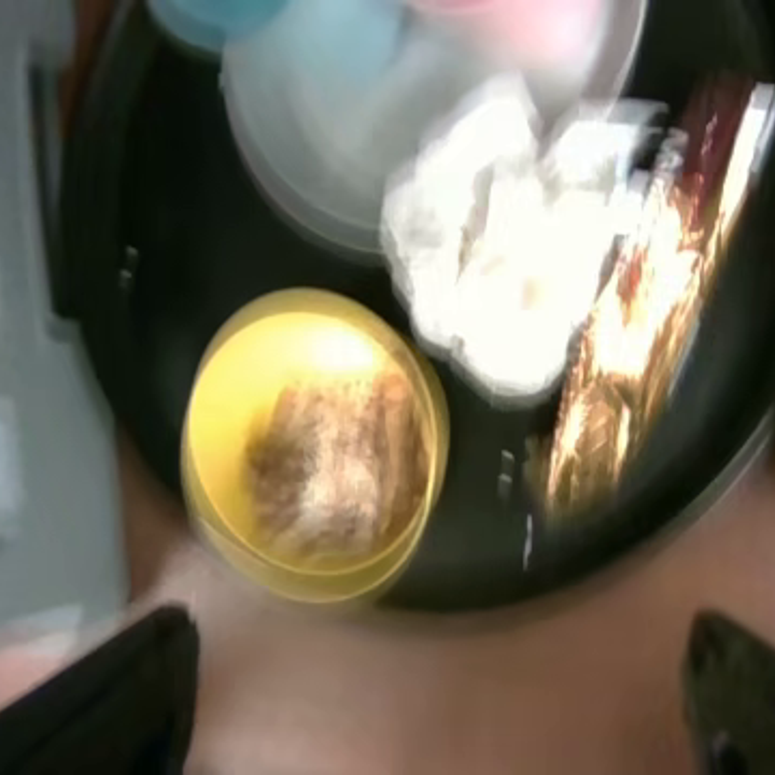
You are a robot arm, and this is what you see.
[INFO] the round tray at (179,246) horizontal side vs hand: left
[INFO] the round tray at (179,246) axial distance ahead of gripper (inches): 12
